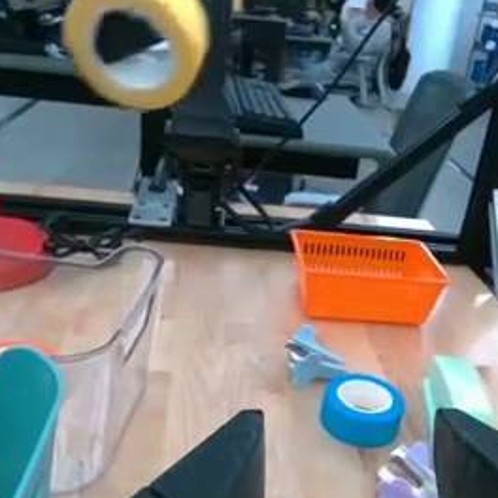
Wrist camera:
To centre the orange basket @ 370,278 in the photo, should the camera be panned left or right?
=> Right
Would you need to subtract from the orange basket @ 370,278's x-coordinate to reach the centre's x?
=> Yes
To set a cup down right next to the blue tape roll, which side of the image should it go on, left or right?
=> Right
